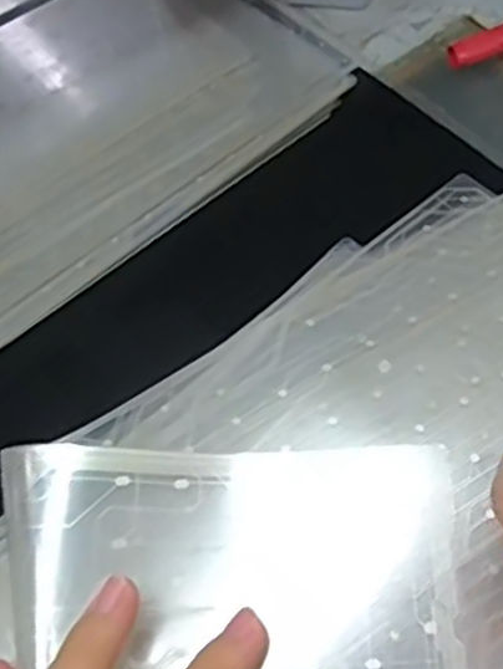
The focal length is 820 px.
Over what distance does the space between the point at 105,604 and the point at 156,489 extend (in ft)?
0.13

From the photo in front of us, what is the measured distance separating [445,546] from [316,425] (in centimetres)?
5.9

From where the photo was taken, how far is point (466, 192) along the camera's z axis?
33.4 cm

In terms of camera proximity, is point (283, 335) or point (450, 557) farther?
point (283, 335)

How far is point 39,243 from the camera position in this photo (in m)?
0.39

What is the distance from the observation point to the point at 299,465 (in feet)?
0.92

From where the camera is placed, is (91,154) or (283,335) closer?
(283,335)

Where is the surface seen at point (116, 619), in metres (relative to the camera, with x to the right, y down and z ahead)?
(-0.038, 0.081, 0.243)

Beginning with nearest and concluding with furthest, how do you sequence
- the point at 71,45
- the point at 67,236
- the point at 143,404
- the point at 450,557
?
the point at 450,557
the point at 143,404
the point at 67,236
the point at 71,45

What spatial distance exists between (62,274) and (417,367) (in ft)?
0.56

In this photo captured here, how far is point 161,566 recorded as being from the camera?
0.865 ft

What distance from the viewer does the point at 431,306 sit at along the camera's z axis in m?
0.30

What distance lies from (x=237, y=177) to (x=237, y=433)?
15.7 centimetres

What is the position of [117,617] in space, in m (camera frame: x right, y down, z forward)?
(-0.038, 0.081, 0.243)

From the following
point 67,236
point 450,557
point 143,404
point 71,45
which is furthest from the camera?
point 71,45

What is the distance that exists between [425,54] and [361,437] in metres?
0.26

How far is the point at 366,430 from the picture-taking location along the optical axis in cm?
28.2

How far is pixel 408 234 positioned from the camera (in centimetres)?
32.6

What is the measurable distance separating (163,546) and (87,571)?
2.4cm

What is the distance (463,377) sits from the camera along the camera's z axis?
286 millimetres

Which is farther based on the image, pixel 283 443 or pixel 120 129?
pixel 120 129

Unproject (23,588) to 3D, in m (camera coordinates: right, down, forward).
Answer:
(-0.068, 0.076, 0.258)

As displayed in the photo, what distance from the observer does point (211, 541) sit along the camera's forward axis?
26.9 cm
